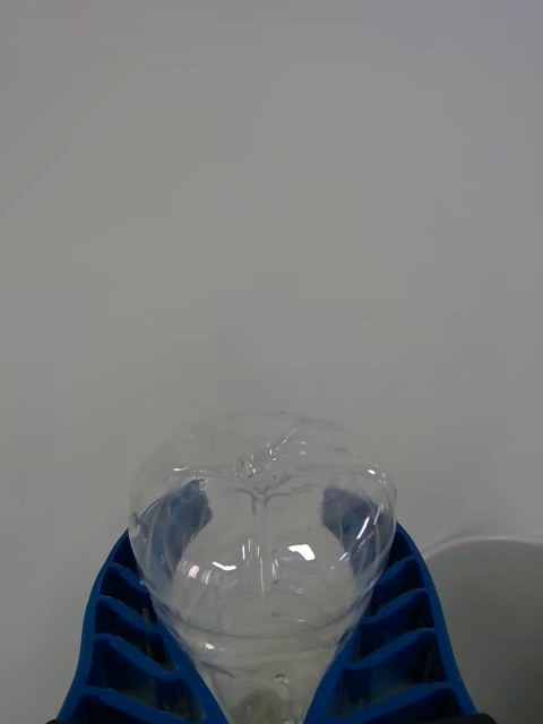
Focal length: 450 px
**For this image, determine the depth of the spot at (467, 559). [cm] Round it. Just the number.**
39

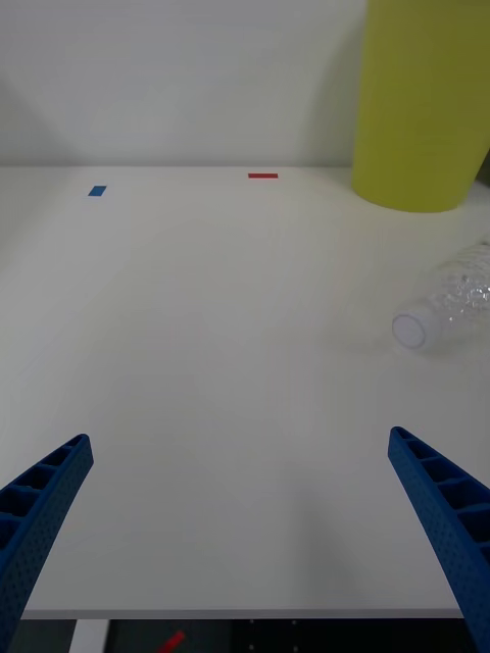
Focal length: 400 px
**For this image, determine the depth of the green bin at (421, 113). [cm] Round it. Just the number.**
44

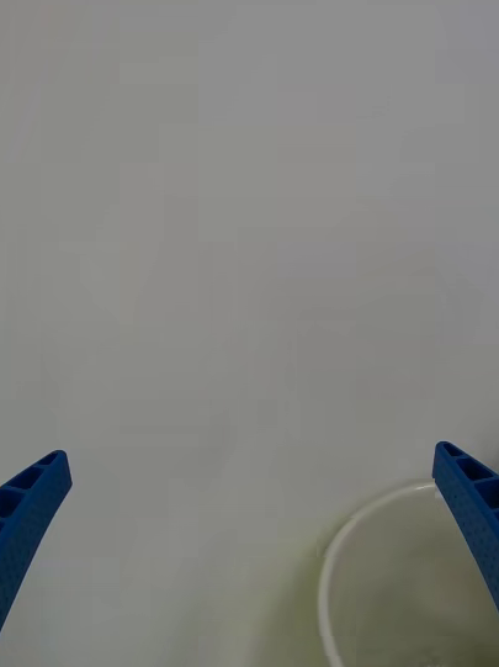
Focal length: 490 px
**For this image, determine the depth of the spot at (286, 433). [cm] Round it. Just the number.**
31

